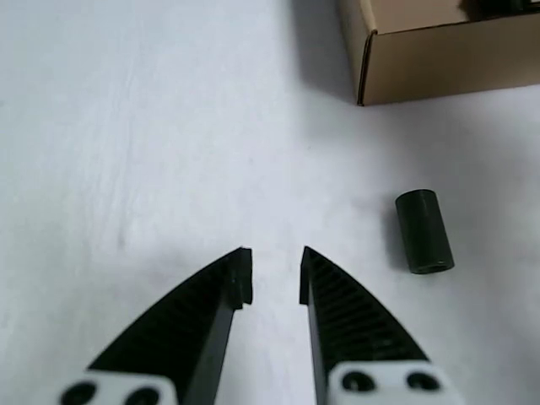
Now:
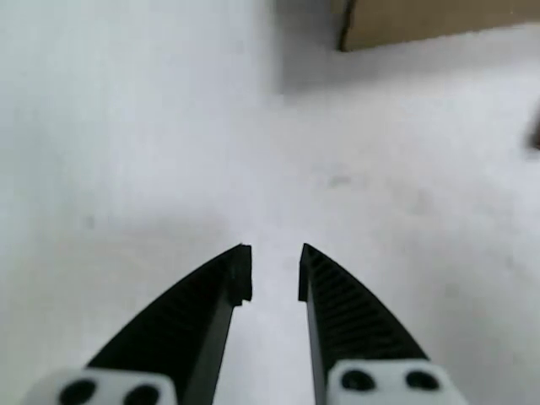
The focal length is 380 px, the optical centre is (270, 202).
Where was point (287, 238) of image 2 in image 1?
hidden
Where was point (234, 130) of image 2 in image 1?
[260, 171]
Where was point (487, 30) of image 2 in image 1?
[498, 90]
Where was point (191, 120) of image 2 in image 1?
[220, 162]
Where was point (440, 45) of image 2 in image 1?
[454, 103]
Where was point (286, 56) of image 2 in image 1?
[310, 111]
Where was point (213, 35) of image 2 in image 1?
[245, 94]
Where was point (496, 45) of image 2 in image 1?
[508, 103]
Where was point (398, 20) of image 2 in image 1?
[413, 76]
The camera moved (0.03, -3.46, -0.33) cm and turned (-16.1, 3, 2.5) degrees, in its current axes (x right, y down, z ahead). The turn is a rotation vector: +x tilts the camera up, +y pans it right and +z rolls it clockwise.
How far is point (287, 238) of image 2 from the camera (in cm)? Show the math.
In image 1: hidden, so can't triangulate
Estimated depth ≈ 17.9 cm
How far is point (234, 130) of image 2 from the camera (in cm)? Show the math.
In image 1: (260, 171)
Lens distortion: small
With the camera's turn undone = (260, 171) rotated by (16.1, -3, -2.5) degrees = (235, 59)
Shift in y = 59 - 130 = -71 px
Pixels from centre = 59 - 202 = -143 px
Depth = (focal length * move down - pixels from centre * move ahead) / shift = (380 * (-3.46) - (-143) * (-0.33)) / (-71) = (-1314.8 - 47.19) / (-71) = -1361.99 / (-71) = 19.2 cm
